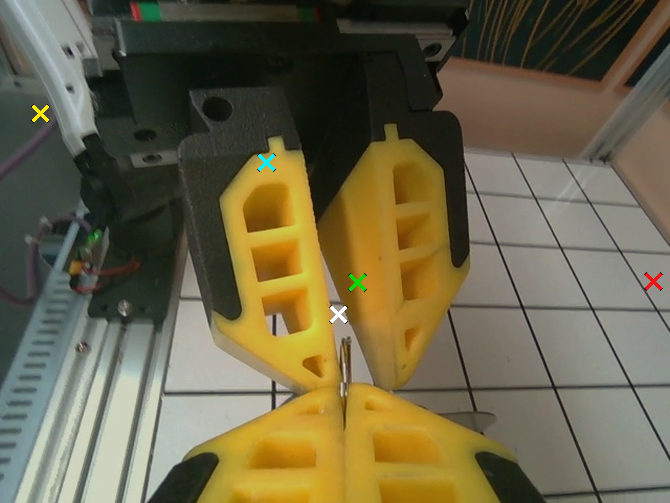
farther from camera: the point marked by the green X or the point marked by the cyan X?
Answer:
Of the point marked by the green X and the point marked by the cyan X, the camera is farther from the point marked by the green X.
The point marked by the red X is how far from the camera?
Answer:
The point marked by the red X has a depth from the camera of 574 millimeters.
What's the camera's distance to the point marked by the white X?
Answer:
The depth at the point marked by the white X is 447 millimeters.
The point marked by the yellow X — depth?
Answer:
The range from the camera to the point marked by the yellow X is 553 millimeters.
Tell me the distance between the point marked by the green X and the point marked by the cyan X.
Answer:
Going straight from the point marked by the green X to the point marked by the cyan X covers 45 millimeters.
